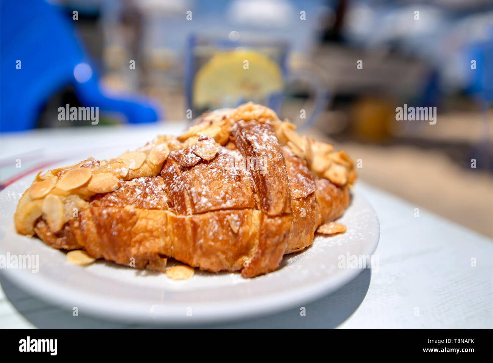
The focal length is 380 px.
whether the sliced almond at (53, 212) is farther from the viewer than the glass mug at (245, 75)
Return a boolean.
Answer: false
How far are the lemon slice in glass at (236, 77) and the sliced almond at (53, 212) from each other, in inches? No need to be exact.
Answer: around 7 in
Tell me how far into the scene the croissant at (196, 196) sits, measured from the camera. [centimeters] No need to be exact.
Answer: around 17 cm
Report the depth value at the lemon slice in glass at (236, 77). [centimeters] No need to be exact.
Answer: around 30 cm
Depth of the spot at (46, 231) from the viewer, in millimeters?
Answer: around 164 mm
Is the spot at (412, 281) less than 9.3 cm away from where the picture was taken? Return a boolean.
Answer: false
